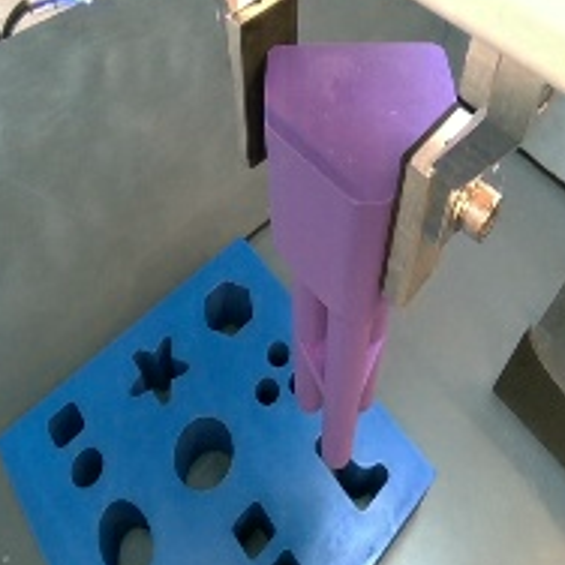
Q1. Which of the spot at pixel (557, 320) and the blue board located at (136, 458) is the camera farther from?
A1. the spot at pixel (557, 320)

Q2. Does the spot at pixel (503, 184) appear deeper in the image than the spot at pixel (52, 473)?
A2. yes

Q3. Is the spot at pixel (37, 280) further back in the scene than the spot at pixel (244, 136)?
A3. yes

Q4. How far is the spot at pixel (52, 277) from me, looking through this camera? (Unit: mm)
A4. 403 millimeters

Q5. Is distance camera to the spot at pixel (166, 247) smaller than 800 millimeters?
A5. yes

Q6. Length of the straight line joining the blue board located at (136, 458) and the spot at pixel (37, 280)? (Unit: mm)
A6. 149 millimeters

